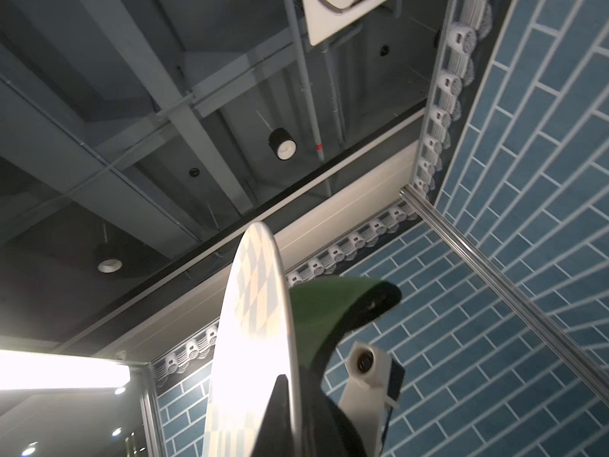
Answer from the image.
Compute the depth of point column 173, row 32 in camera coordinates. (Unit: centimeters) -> 159.6 centimeters.
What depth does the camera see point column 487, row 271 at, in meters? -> 0.699 meters.
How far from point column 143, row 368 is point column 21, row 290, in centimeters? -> 209.4 centimeters.
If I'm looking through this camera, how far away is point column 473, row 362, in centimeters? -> 63.6 centimeters.
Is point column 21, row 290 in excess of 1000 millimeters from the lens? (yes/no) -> Yes.
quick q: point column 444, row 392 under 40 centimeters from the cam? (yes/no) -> No.
